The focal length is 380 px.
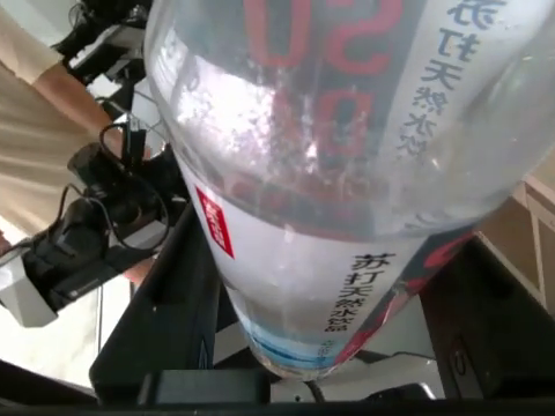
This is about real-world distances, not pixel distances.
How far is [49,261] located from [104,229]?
10.8cm

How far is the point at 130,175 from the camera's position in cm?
54.3

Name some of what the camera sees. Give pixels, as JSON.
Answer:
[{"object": "bottle", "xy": [374, 173]}]

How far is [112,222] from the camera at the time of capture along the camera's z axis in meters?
0.558

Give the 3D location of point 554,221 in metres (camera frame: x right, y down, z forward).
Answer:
(0.449, 0.021, 0.601)

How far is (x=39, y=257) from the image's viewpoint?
1.897 ft

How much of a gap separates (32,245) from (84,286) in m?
0.102

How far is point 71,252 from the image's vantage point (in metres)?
0.573

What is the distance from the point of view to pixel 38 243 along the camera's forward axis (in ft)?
1.879

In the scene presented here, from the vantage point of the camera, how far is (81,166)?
0.507 meters

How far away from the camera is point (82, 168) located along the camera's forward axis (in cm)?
50.9

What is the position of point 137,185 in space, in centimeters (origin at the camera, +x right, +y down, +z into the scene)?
(-20.4, -3.3, 54.6)

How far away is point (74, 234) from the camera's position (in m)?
0.556
